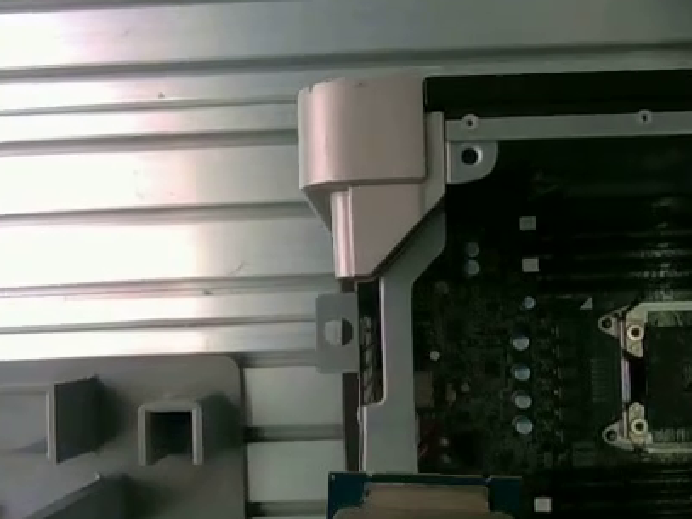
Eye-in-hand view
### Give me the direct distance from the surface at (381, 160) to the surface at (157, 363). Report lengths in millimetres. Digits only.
216

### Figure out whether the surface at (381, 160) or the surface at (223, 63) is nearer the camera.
surface at (381, 160)

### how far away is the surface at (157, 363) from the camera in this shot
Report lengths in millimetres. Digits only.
360

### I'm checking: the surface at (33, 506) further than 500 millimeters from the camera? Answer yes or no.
No

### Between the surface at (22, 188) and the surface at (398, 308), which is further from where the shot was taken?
surface at (22, 188)

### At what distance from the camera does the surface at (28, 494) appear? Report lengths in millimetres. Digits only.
355

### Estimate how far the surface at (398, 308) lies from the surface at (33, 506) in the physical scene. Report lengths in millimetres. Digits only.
261

